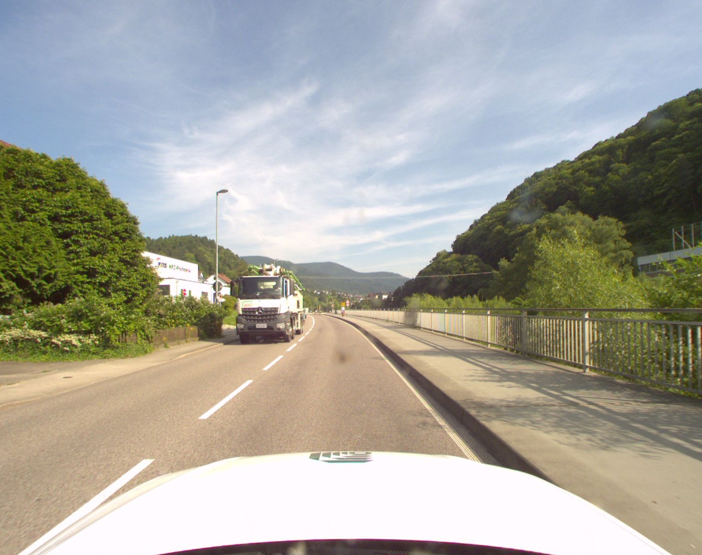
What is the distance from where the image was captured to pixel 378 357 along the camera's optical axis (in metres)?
11.5

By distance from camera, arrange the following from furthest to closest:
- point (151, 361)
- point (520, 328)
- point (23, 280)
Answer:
point (23, 280)
point (151, 361)
point (520, 328)

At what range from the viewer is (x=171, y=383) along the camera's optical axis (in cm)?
799

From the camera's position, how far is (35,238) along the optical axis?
1409 cm

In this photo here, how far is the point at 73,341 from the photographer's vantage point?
39.5 feet

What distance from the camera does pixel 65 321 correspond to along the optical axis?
467 inches

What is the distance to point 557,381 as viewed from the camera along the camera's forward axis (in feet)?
21.6

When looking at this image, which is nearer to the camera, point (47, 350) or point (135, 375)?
point (135, 375)

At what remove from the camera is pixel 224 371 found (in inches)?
376

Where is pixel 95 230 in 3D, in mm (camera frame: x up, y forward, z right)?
(2044, 16930, -11563)

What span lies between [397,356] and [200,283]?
3628 centimetres

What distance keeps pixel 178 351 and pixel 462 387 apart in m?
11.3

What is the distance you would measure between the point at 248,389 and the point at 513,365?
557 centimetres

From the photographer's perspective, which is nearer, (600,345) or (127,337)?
(600,345)

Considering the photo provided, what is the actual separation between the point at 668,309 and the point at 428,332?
13218mm

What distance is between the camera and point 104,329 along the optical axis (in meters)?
12.1

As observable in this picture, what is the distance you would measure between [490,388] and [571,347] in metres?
2.76

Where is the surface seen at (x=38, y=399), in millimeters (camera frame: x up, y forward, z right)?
(-2163, 6466, -5624)

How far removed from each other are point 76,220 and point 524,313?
17.7m

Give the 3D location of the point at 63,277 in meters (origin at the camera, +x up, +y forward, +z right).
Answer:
(-0.03, 14.53, -11.32)

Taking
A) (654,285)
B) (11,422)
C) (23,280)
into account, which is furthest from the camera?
(23,280)

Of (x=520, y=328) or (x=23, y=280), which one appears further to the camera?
(x=23, y=280)

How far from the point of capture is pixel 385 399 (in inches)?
247
